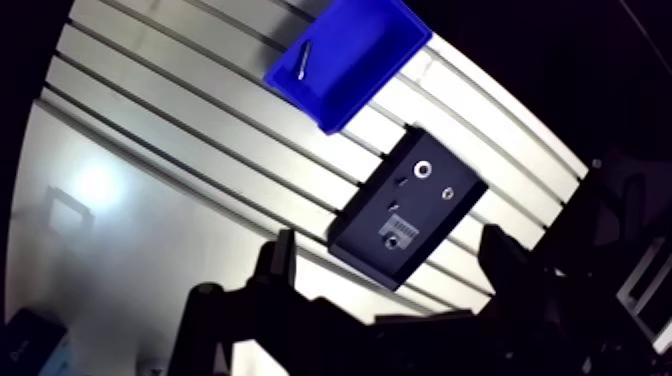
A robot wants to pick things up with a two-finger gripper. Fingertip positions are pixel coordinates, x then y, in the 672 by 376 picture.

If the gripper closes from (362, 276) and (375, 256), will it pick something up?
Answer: Yes

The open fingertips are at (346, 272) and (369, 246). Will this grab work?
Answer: Yes

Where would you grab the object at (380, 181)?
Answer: [[359, 280], [382, 254]]

